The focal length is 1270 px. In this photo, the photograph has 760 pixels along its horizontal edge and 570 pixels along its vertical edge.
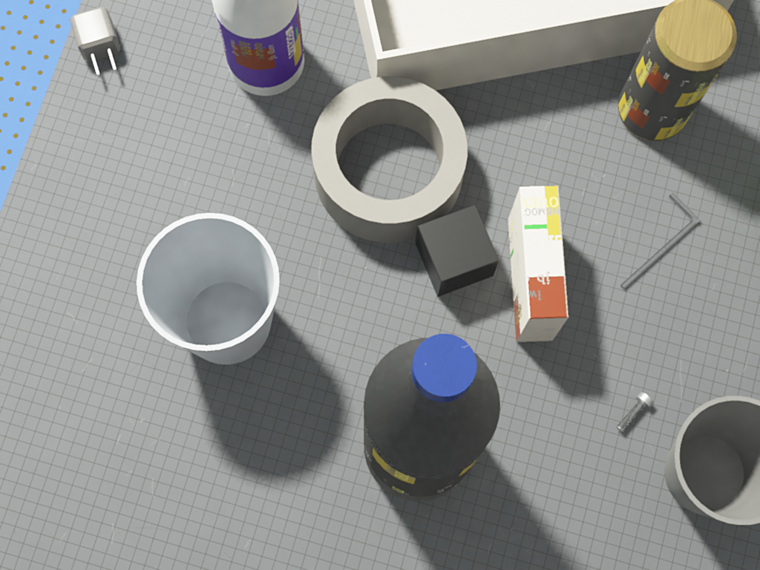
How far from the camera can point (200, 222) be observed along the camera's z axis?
81.3 centimetres

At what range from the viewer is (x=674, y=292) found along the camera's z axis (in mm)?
918

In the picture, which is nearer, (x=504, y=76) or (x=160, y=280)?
(x=160, y=280)

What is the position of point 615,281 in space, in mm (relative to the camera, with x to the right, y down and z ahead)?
(170, -2, 920)

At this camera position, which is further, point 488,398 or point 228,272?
point 228,272

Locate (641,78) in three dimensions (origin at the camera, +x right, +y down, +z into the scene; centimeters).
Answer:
(18.0, -14.2, 87.5)

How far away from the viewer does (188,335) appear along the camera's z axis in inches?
35.23

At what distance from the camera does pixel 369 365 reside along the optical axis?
902mm

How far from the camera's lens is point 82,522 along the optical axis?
872 millimetres

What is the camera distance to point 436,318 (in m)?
0.91

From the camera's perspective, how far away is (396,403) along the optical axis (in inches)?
26.35

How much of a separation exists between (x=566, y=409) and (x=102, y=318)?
1.102 feet

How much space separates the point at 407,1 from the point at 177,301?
0.960ft

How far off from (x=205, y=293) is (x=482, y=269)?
19.8 centimetres

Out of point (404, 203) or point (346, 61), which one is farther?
point (346, 61)

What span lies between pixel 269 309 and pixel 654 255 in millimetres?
299

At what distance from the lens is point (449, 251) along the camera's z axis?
0.88 m
